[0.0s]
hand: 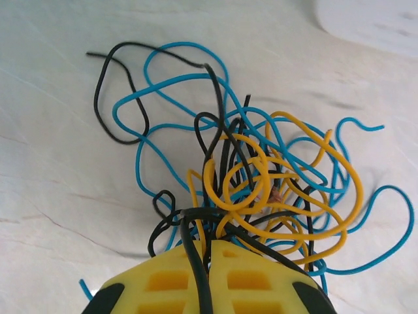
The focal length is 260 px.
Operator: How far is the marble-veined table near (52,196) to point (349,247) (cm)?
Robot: About 15.9 cm
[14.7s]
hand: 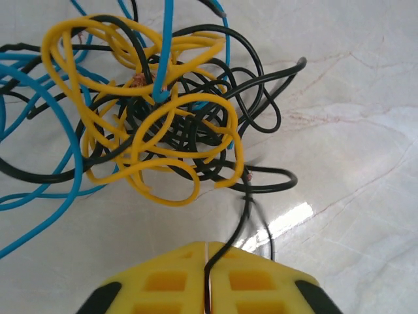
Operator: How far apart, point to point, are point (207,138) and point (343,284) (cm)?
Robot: About 10.9 cm
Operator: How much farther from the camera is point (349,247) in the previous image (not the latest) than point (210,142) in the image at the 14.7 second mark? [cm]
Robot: 2.6 cm
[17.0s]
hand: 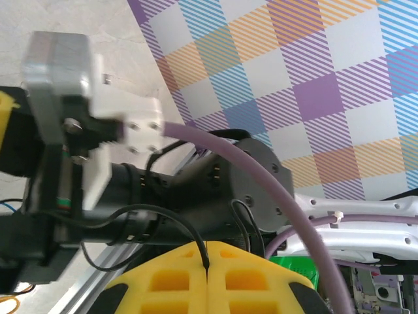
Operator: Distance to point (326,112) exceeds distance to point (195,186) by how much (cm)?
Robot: About 40.7 cm
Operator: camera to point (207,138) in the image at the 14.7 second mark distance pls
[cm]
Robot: About 11.3 cm
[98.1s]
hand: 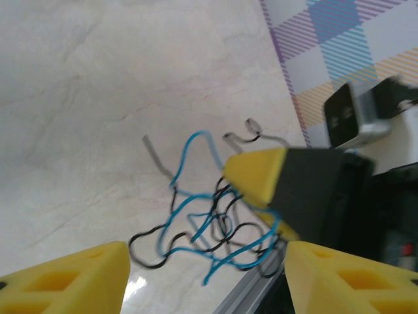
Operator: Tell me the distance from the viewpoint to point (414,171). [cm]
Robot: About 12.7 cm
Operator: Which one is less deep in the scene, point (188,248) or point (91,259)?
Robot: Point (91,259)
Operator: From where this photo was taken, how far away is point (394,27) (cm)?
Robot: About 50.1 cm
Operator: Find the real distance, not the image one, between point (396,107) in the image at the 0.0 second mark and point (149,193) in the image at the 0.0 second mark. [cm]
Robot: About 14.4 cm
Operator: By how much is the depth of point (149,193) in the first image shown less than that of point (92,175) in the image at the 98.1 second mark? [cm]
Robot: 9.3 cm
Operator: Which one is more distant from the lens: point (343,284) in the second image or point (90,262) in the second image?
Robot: Point (343,284) in the second image
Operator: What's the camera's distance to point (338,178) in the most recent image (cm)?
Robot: About 14.3 cm
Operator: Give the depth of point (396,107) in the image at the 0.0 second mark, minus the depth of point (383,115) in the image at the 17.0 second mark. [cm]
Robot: -38.8 cm
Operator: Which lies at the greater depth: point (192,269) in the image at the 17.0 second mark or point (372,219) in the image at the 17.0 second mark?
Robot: Point (372,219) in the image at the 17.0 second mark
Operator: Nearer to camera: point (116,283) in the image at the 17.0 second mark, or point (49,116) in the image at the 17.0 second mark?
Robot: Point (116,283) in the image at the 17.0 second mark
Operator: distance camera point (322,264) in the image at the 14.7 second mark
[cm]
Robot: About 13.4 cm
